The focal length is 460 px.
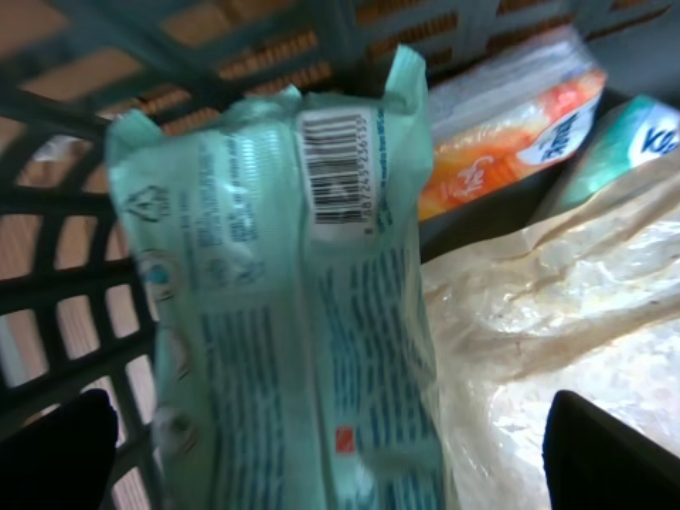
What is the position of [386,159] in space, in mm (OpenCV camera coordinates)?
(9, -20, 97)

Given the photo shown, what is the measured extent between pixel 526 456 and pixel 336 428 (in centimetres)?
11.7

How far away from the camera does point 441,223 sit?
19.6 cm

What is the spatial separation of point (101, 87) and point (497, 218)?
0.149 m

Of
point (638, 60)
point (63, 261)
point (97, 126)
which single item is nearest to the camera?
point (97, 126)

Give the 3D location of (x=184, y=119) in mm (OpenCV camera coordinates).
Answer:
(-46, -40, 134)

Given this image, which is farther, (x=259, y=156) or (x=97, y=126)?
(x=97, y=126)

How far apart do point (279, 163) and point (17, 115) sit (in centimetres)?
6.4

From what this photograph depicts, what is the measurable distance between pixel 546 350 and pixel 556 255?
3.5 cm

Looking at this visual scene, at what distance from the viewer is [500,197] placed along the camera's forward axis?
0.614 feet

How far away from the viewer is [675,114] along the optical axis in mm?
160

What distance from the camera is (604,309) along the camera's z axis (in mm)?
163

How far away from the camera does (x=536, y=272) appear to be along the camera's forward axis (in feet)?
0.557

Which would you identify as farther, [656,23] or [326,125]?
[656,23]

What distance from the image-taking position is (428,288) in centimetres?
19.4

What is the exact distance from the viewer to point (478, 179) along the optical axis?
0.163 m

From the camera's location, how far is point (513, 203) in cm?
18.7

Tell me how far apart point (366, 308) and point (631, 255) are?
0.360ft

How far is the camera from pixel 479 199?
0.189m

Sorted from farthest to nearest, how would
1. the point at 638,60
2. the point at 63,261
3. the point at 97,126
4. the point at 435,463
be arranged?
the point at 638,60 > the point at 63,261 > the point at 97,126 > the point at 435,463

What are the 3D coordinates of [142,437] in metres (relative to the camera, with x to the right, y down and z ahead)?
(-0.077, 0.071, 0.174)

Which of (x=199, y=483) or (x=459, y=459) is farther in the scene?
(x=459, y=459)

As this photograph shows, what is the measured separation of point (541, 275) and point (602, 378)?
42mm
